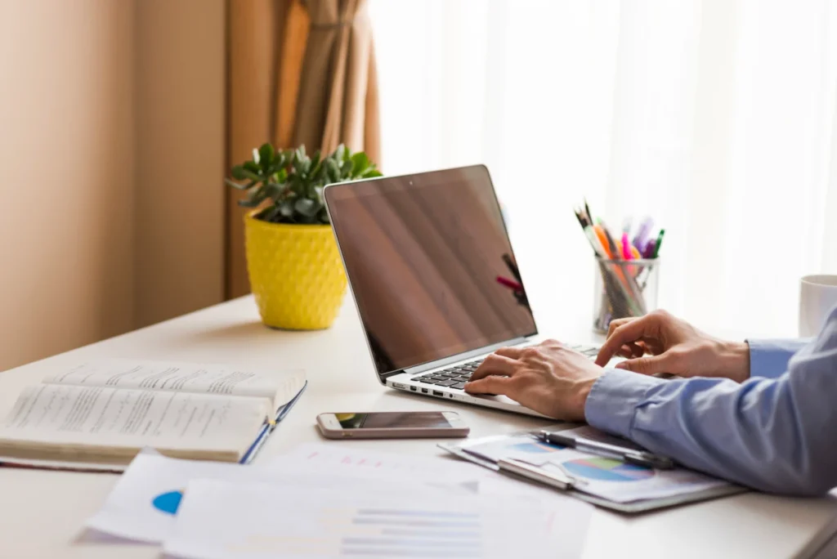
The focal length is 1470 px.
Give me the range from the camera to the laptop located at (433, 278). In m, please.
1.586 meters.
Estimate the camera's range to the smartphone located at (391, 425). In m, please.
1.322 meters.
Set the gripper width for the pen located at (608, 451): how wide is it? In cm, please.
1.1 centimeters.
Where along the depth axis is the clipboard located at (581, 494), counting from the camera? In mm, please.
1190 millimeters.
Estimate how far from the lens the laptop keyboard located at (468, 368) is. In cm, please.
151.5 centimeters.
